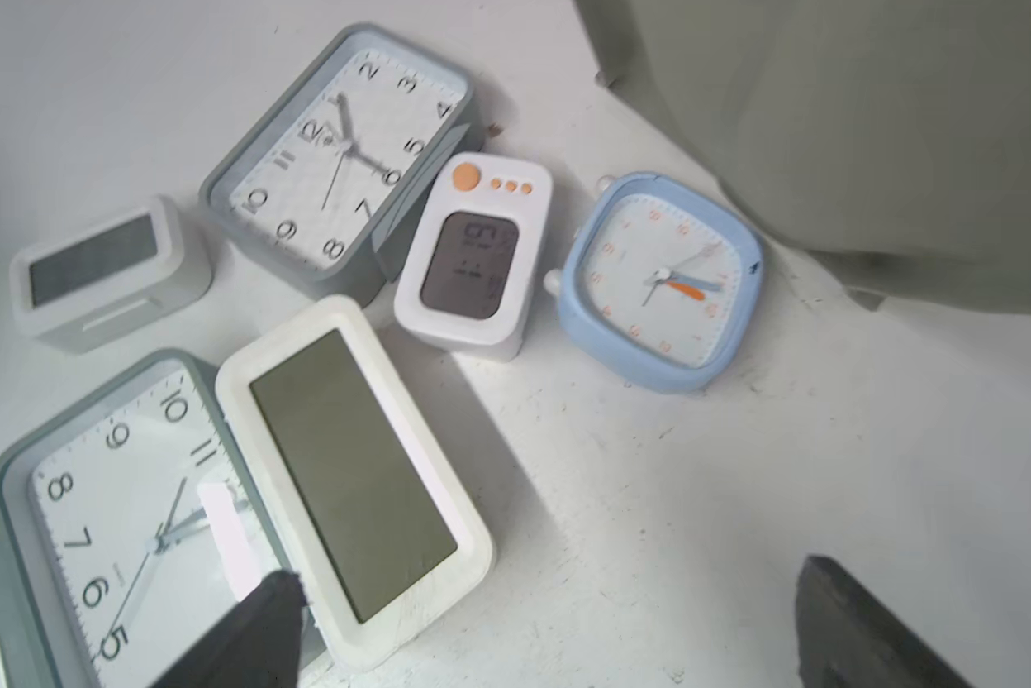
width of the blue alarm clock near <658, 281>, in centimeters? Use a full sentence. For the blue alarm clock near <658, 281>, the width is 9.4cm.
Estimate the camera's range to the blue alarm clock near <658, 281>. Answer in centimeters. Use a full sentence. The blue alarm clock near <658, 281> lies at roughly 29.1cm from the camera.
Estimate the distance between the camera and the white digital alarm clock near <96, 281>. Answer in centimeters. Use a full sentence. From the viewpoint of this photo, the white digital alarm clock near <96, 281> is 28.7cm away.
